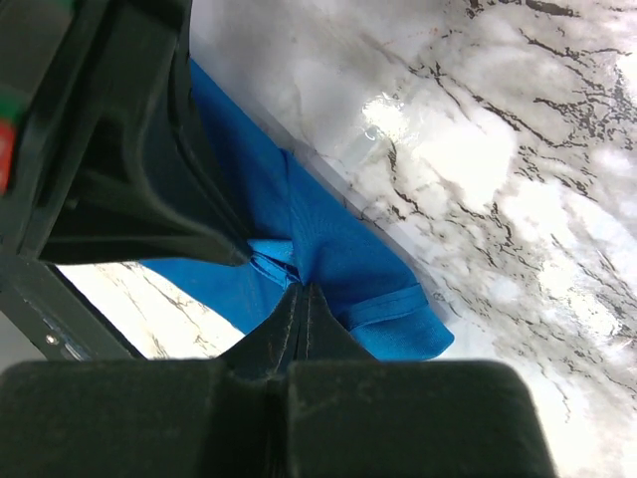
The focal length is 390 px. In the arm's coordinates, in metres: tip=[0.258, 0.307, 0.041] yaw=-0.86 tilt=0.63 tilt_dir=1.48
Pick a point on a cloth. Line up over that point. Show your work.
Cloth: at (311, 241)
Spot straight below the gripper: (334, 263)
Offset right in the image ≈ 0.001 m
Offset up in the image ≈ 0.019 m
Image right, in the arm's axes = (cos(yaw), sin(yaw)) = (cos(-0.86), sin(-0.86)) = (0.652, -0.758)
Image up, in the arm's axes = (-sin(yaw), cos(yaw)) = (0.758, 0.652)
Move = offset right × image right + offset up × image up = 0.001 × (0.652, -0.758) + 0.019 × (0.758, 0.652) = (0.015, 0.012) m
Goal = tip + move = (0.258, 0.307) + (0.015, 0.012) = (0.273, 0.319) m
Length of the move = √(0.015² + 0.012²) = 0.019 m
Lined up before moving (within 0.02 m)? 0.019 < 0.02, so yes
